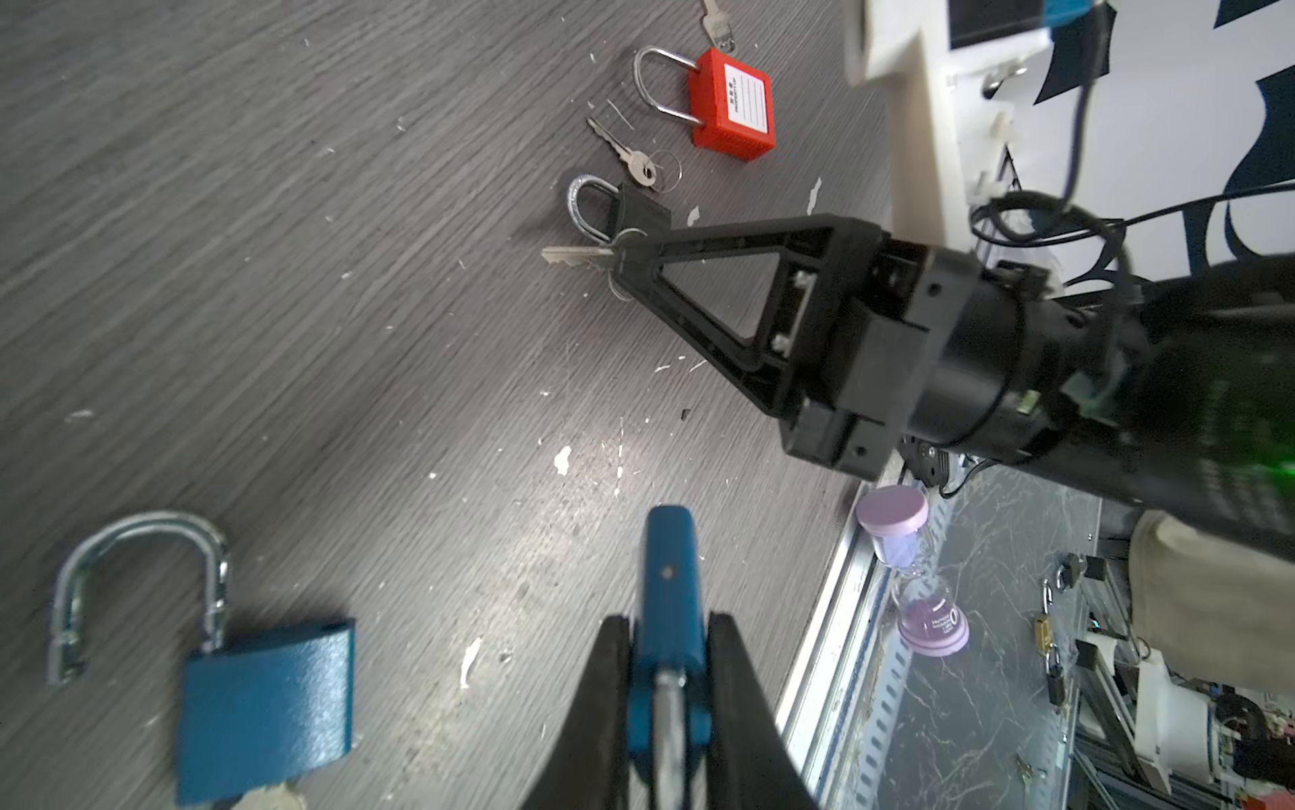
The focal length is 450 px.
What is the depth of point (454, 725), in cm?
16.2
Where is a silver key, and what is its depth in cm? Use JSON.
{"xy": [636, 158], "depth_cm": 21.8}
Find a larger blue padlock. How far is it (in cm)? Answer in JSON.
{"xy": [267, 690], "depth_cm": 12.3}
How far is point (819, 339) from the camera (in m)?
0.146
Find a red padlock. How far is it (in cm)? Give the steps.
Pixel: (730, 91)
Opposite edges: (634, 76), (773, 116)
Apparent size = sqrt((773 - 634)^2 + (116 - 76)^2) = 145 px
Real size ≈ 7.9 cm
Distance from the camera = focal length * real size / apparent size = 450 * 7.9 / 145 = 24.5 cm
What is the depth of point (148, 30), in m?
0.124
